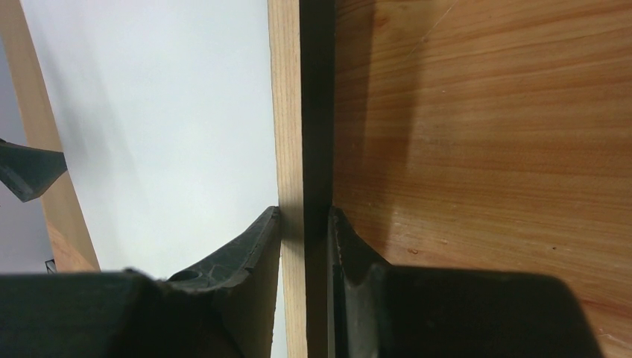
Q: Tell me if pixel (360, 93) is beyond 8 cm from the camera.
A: yes
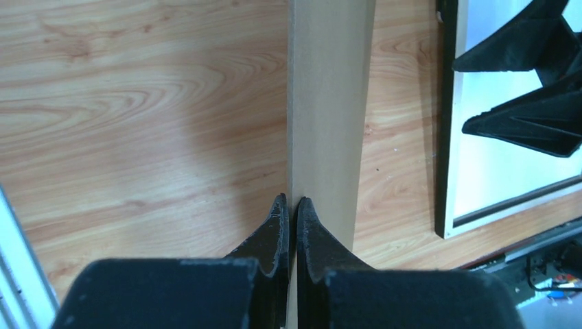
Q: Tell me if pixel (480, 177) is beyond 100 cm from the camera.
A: no
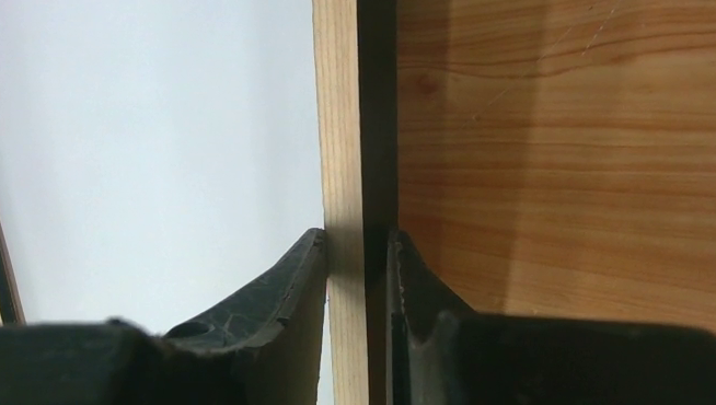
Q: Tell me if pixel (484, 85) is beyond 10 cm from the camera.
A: yes
